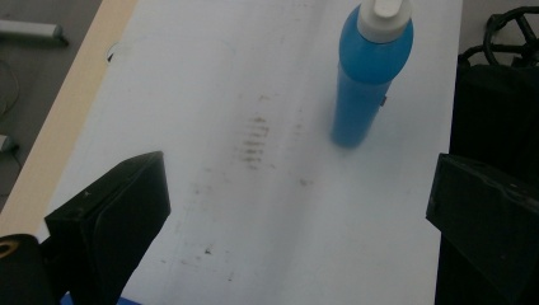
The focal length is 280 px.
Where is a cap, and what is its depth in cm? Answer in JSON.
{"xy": [384, 15], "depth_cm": 16.7}
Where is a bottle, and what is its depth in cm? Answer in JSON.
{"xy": [376, 36], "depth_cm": 18.2}
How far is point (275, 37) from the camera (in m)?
0.410
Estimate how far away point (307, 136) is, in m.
0.361
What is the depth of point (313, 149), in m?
0.355
